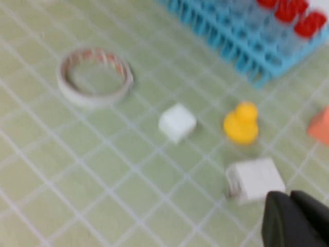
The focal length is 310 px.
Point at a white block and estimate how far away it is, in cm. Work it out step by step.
Pixel: (254, 178)
Edge pixels: (229, 185), (280, 175)
Span in pixels = sqrt((280 - 229)^2 + (185 - 175)^2) = 52 px
Actual span ≈ 6.2 cm
Depth = focal length * actual span / span in pixels = 310 * 6.2 / 52 = 37.0 cm
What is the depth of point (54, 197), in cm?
33.0
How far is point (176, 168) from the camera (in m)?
0.382
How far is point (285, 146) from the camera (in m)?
0.438
